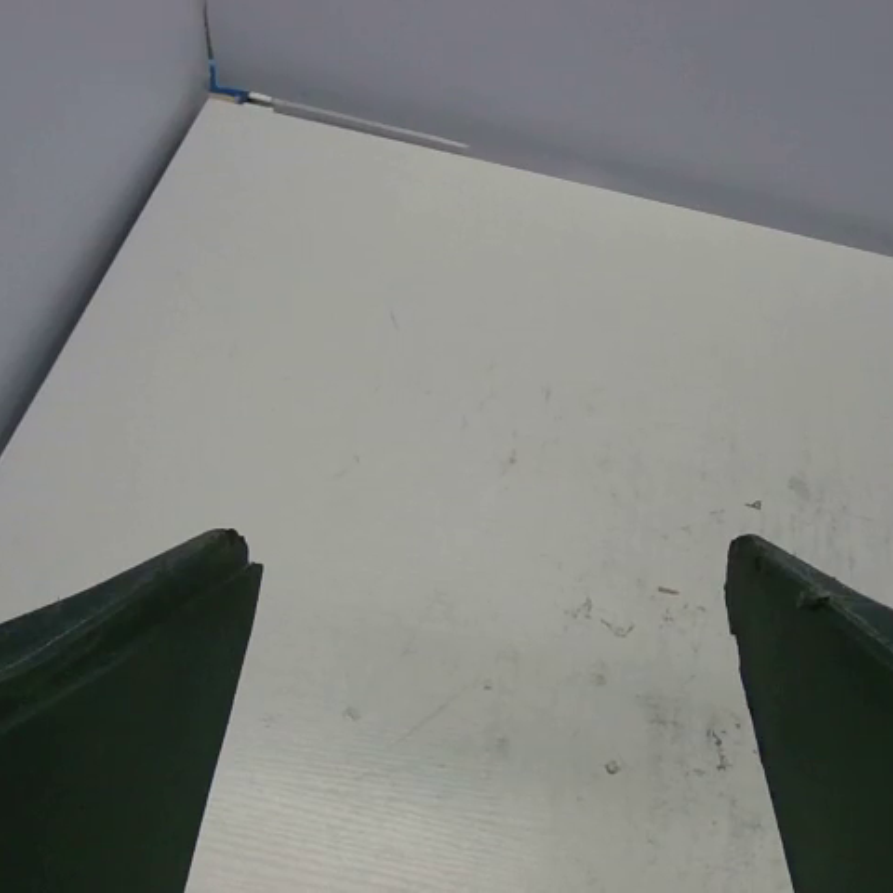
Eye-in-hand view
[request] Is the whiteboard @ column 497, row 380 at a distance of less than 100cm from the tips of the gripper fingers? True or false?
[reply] true
